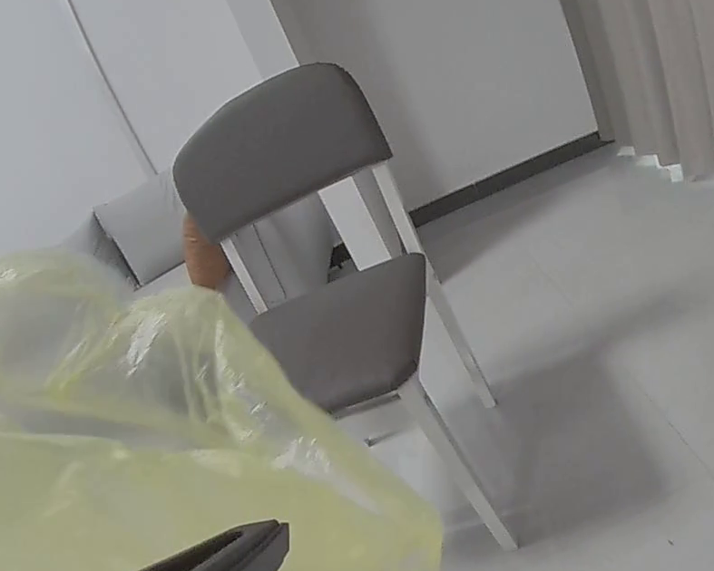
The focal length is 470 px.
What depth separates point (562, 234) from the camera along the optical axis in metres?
1.541

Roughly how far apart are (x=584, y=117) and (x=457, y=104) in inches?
25.41

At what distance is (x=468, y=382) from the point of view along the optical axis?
1.144m

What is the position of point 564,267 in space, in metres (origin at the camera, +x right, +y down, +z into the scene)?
(0.635, -0.058, 1.350)

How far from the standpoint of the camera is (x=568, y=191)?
182.2 centimetres

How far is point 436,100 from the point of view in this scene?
2.062 metres

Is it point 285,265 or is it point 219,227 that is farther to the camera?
point 285,265

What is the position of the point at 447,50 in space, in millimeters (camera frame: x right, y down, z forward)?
(362, -1061, 1963)

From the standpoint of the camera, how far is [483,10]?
1872 millimetres

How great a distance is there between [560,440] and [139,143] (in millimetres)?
2200

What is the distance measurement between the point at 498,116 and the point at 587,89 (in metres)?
0.469

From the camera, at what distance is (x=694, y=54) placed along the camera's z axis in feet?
3.603

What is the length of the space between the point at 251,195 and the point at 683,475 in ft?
2.974

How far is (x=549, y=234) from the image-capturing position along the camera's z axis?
5.202ft

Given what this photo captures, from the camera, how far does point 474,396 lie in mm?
1090

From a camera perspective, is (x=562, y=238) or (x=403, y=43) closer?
(x=562, y=238)

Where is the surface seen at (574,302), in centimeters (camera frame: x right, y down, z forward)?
(58.9, 4.5, 118.5)

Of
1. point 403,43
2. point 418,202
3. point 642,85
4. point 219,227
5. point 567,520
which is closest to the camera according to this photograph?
point 567,520

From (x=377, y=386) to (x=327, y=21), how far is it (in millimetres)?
1888

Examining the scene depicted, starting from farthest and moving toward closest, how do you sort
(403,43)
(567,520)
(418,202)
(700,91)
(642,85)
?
(418,202), (403,43), (642,85), (700,91), (567,520)

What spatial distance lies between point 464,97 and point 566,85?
0.507 metres

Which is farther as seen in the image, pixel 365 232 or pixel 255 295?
pixel 365 232

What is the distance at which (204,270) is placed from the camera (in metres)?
1.443
